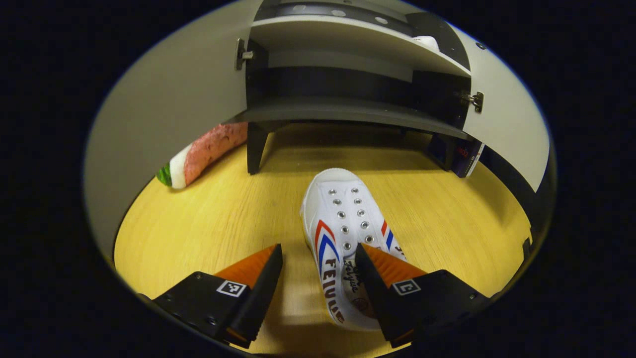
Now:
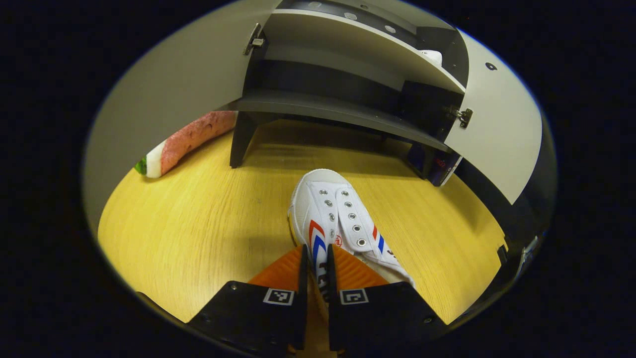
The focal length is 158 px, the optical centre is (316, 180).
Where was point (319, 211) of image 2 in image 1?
[327, 210]
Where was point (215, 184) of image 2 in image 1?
[235, 190]
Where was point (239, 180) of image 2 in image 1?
[256, 185]
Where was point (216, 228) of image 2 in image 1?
[234, 230]
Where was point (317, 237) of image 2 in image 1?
[324, 236]
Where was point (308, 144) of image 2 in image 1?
[325, 146]
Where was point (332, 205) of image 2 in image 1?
[341, 204]
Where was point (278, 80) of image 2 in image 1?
[287, 87]
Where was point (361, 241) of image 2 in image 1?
[369, 238]
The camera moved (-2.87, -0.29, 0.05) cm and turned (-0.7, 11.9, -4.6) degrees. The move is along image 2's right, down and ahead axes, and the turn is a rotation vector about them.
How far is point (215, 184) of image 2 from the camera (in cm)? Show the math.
Match in image 1: (235, 190)
Lens distortion: too large to triangulate
Depth by eye ≈ 20.1 cm
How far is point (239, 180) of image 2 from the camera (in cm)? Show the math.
Match in image 1: (256, 185)
Lens distortion: too large to triangulate
Depth by eye ≈ 21.9 cm
